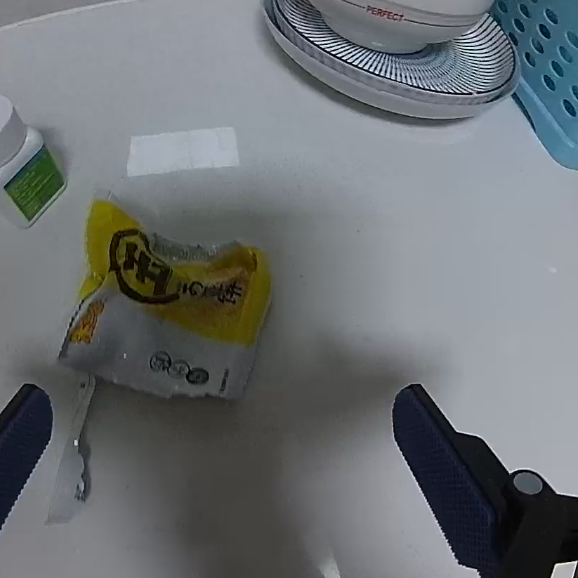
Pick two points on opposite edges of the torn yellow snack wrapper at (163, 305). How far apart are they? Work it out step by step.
True span ≈ 8.3 cm
Edges: (81, 283), (261, 333)
Apparent span = √((261 − 81)² + (333 − 283)²) = 187 px
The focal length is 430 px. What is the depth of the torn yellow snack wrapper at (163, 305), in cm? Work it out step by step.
Distance from the camera = focal length × true span / apparent span = 430 × 8.3 / 187 = 19.1 cm
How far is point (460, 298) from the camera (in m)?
0.20
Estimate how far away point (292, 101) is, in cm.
25.7
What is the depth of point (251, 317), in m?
0.19
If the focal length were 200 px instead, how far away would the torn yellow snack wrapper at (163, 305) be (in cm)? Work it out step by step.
Distance from the camera = focal length × true span / apparent span = 200 × 8.3 / 187 = 8.9 cm
